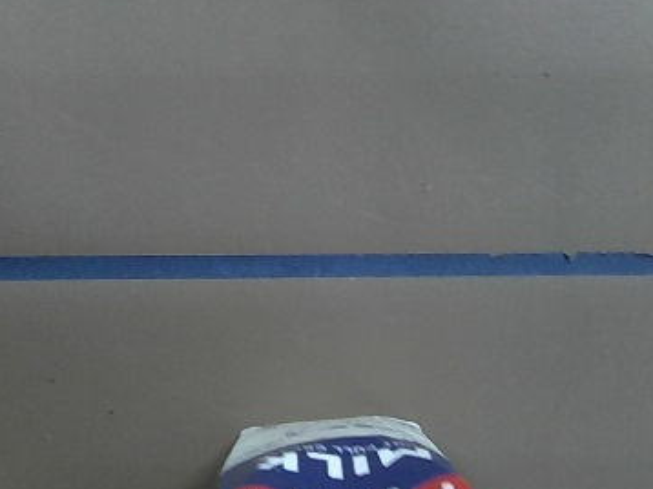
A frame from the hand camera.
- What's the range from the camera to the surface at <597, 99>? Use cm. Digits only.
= 36.6
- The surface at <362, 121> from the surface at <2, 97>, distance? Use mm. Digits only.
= 151
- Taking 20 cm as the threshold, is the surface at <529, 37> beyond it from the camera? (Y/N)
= Y.
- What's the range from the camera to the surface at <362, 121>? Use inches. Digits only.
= 14.3
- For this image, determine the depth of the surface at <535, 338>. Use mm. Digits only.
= 356
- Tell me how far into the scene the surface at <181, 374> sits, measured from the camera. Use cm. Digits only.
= 35.0
